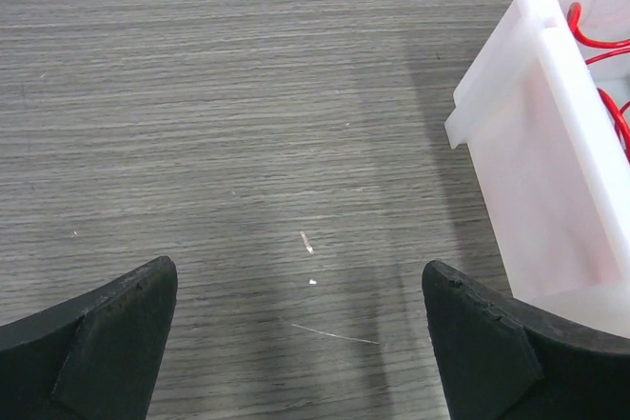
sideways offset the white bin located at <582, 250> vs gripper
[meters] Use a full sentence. In the left-right direction, the white bin located at <582, 250> is displaced from the claw by 0.091 m to the right.
